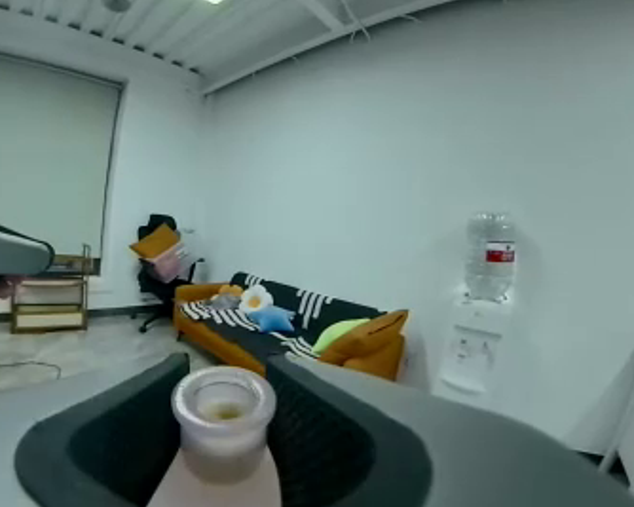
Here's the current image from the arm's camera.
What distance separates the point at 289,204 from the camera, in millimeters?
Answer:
2569
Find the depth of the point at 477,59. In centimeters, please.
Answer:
170.7
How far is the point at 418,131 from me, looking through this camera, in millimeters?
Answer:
1973
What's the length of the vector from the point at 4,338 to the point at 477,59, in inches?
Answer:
158.8
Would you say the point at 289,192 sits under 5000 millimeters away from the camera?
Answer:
yes
